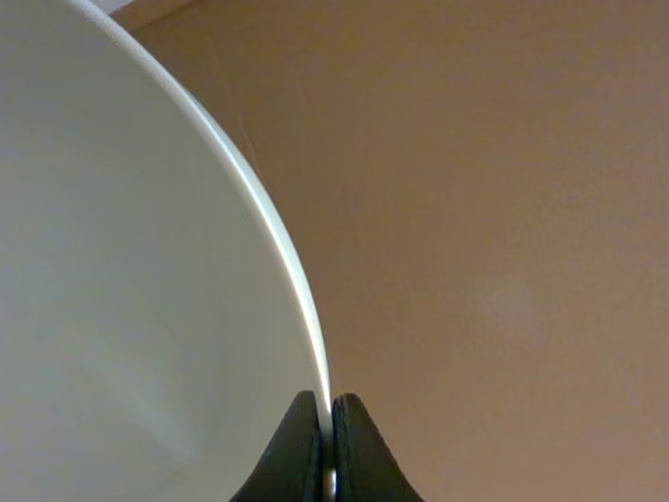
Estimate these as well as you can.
[request] What depth would a depth sensor at the camera report for pixel x=87, y=166 in cm? Return JSON.
[reply] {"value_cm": 13.6}
[request] Which lies at a shorter distance from the camera: pixel x=593, y=336 or pixel x=131, y=265? Return JSON.
[reply] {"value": "pixel x=131, y=265"}
[request] nearer the camera? pixel x=144, y=225 or pixel x=474, y=294
Return JSON.
[reply] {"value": "pixel x=144, y=225"}
